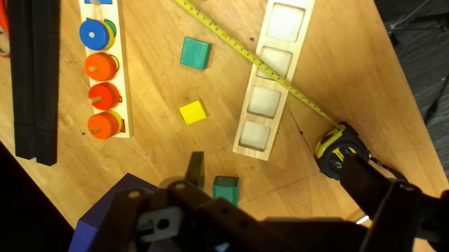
Operator: Let's figure out how wide the blue disc at 94,34 is. In mm, please. Just the number.
Robot: 37
Operator: I'd like to know the distance between the yellow disc at 108,27 and the tape measure at 340,142. In mm, please. Just the number.
Robot: 332
